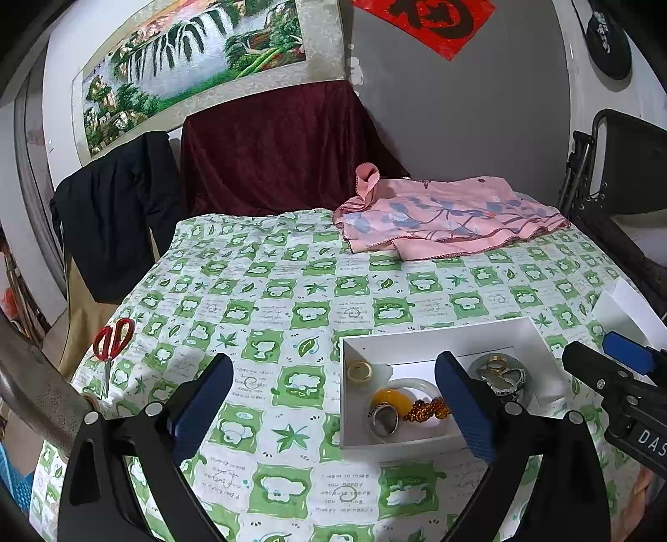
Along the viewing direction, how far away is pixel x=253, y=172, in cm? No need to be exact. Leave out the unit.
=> 52
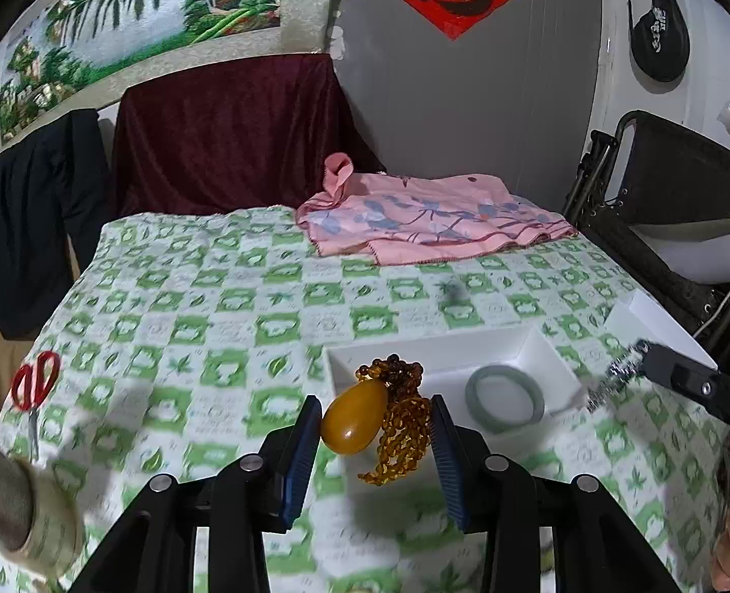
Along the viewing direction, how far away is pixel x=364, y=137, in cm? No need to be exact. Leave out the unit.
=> 70
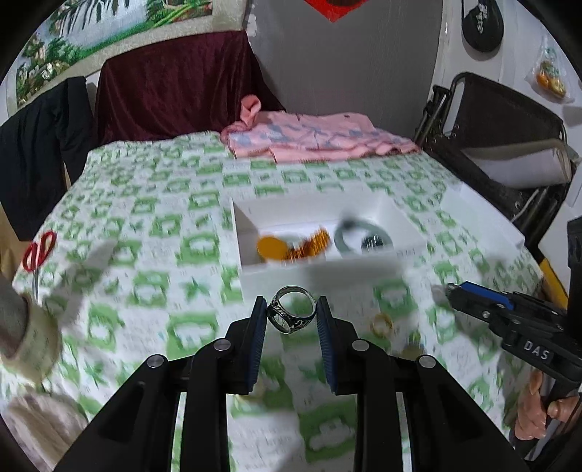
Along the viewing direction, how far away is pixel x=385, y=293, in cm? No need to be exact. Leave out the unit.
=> 21
